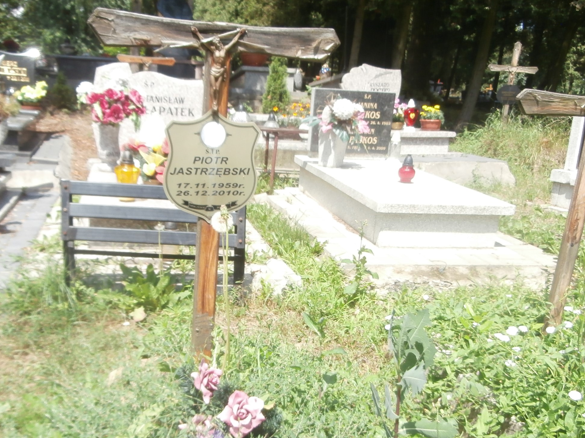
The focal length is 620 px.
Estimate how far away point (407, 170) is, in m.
4.383
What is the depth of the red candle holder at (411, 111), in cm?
645.0
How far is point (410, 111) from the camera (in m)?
6.375
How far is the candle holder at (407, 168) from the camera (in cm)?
444.4
